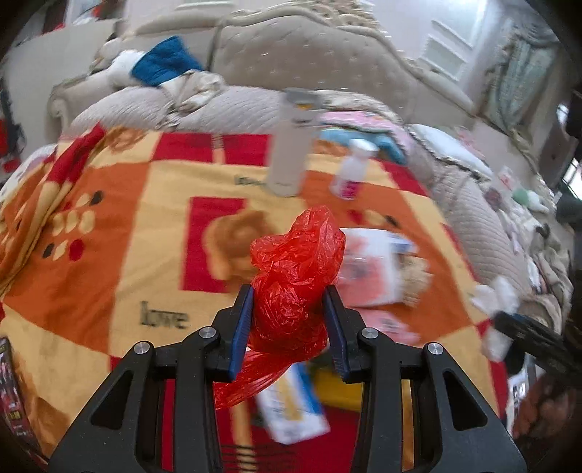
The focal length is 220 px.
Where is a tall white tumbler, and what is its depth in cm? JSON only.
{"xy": [291, 145], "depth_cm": 29.5}
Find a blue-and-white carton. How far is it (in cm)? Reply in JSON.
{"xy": [294, 404], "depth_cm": 14.8}
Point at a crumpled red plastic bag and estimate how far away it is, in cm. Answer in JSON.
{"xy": [297, 265], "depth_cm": 11.3}
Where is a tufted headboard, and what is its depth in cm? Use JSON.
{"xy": [309, 50], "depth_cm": 102.9}
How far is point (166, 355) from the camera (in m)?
0.06
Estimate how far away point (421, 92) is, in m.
1.25
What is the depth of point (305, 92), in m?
0.24
